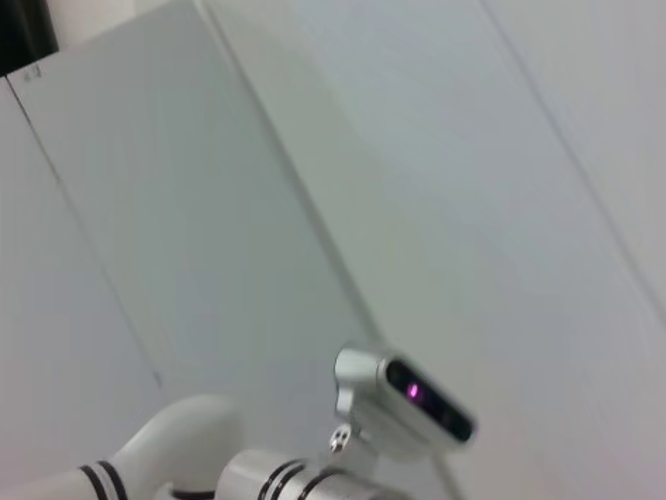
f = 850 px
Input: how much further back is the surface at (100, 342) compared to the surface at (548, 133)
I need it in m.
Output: around 0.68 m
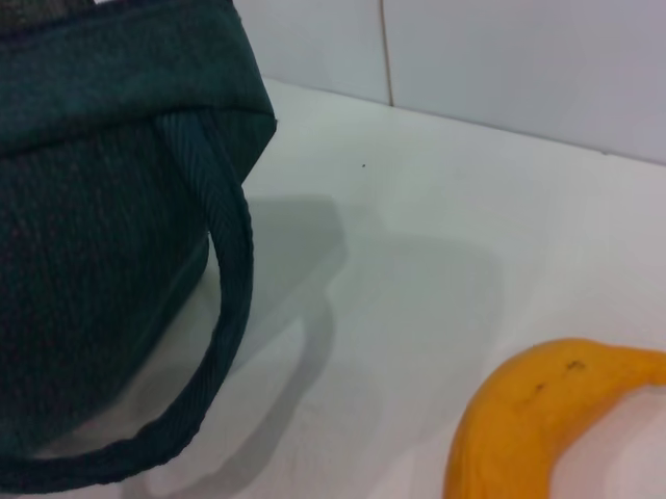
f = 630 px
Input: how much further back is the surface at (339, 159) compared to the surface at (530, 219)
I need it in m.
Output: around 0.07 m
